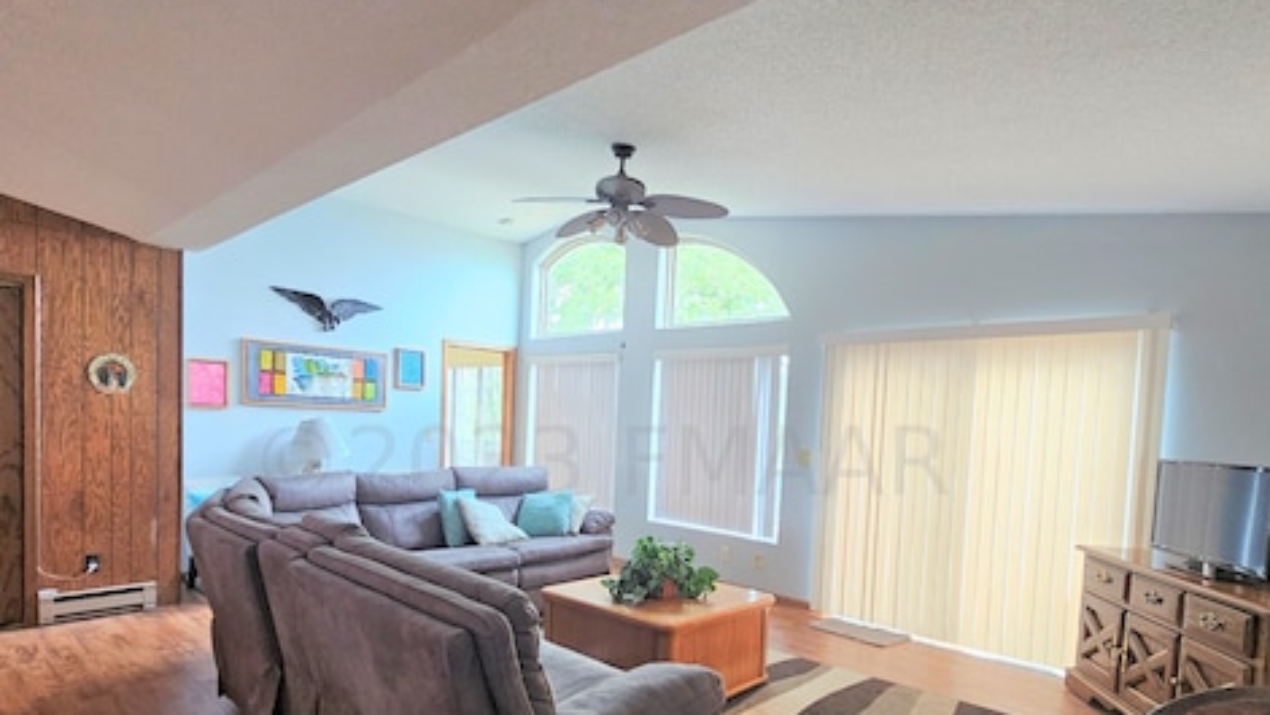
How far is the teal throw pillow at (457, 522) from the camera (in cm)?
504.3
